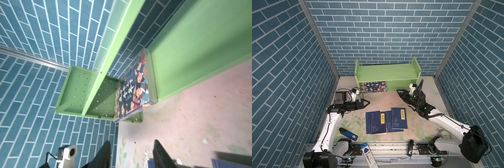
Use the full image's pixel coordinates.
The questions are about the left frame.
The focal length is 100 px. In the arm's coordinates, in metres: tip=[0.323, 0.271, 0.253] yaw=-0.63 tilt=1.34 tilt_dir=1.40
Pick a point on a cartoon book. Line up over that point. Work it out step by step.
Cartoon book: at (133, 91)
Where the gripper would land: (237, 151)
Gap right in the image ≈ -0.129 m
Gap up in the image ≈ 0.155 m
Image right, in the arm's axes = (cos(yaw), sin(yaw)) = (cos(-0.63), sin(-0.63)) = (0.808, -0.589)
Image up, in the arm's axes = (-sin(yaw), cos(yaw)) = (0.589, 0.808)
Move = gap right · image right + gap up · image up = -0.129 · (0.808, -0.589) + 0.155 · (0.589, 0.808) = (-0.013, 0.201) m
New position = tip + move = (0.323, 0.271) + (-0.013, 0.201) = (0.310, 0.472) m
Length of the move = √((-0.013)² + 0.201²) = 0.201 m
Already lined up (within 0.02 m)? 0.201 ≥ 0.02, so no
